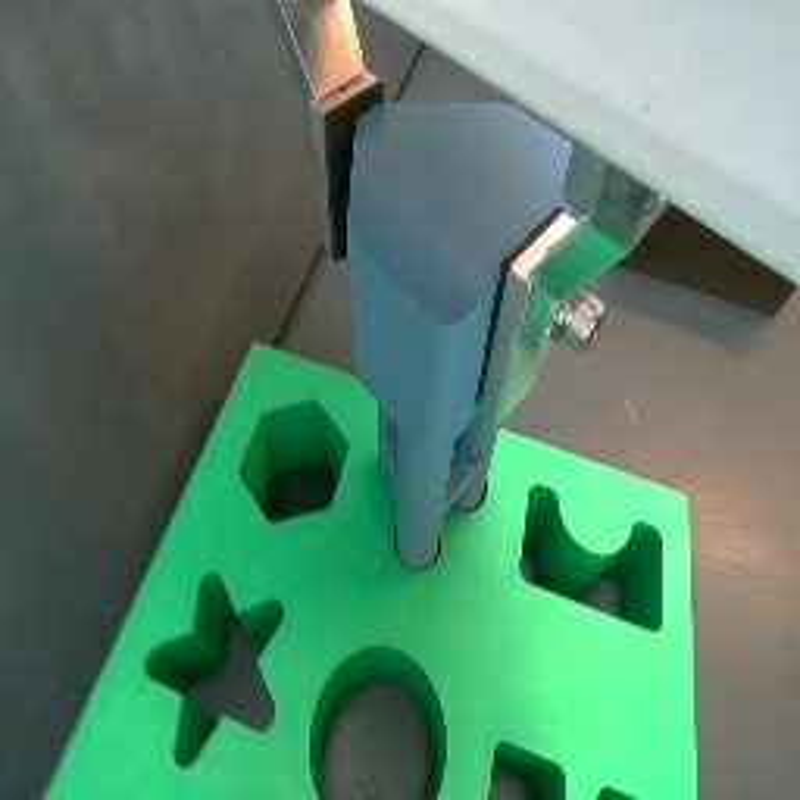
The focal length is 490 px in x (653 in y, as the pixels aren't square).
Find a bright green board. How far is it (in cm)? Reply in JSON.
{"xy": [582, 701], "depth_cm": 19.4}
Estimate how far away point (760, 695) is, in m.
0.243
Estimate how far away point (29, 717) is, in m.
0.215
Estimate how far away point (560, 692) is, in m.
0.196
